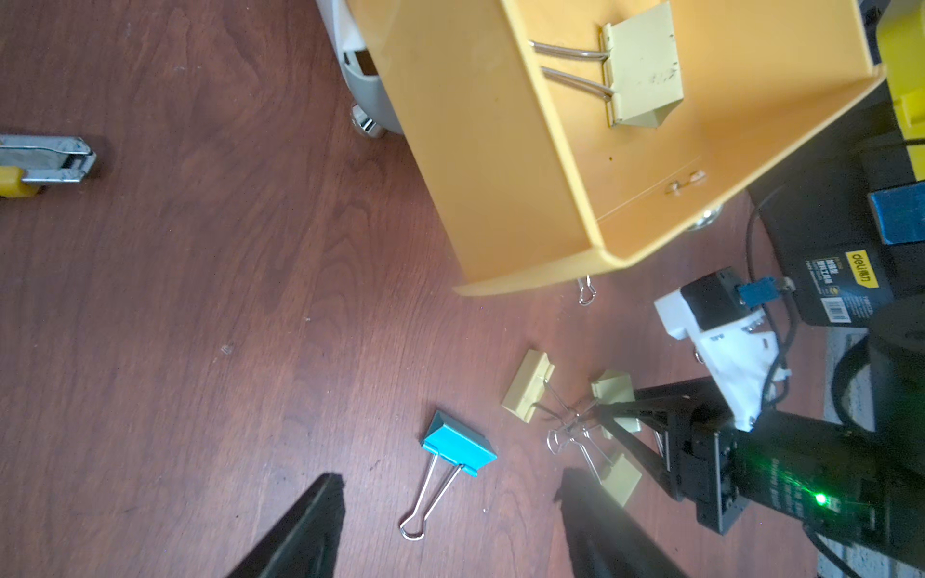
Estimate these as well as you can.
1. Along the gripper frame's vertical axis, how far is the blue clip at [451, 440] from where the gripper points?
103 millimetres down.
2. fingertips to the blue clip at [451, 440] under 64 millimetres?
No.
